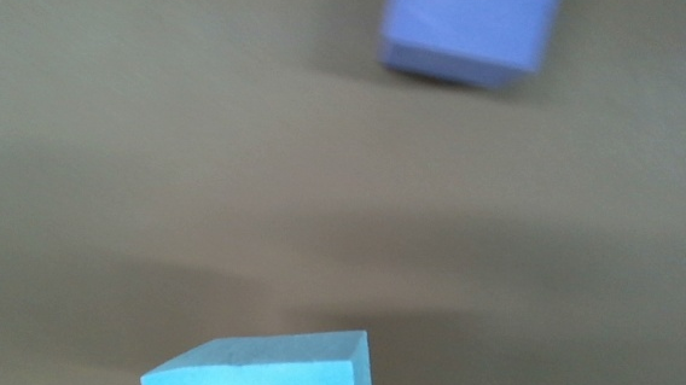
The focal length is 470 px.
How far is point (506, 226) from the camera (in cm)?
25.8
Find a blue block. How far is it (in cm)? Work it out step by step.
Pixel: (470, 24)
Edges: (382, 26), (551, 26)
Apparent span = 551 - 382 = 169 px
Physical span ≈ 6.6 cm
Distance from the camera = focal length × physical span / apparent span = 470 × 6.6 / 169 = 18.4 cm
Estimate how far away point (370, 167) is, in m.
0.256
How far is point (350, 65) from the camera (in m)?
0.244
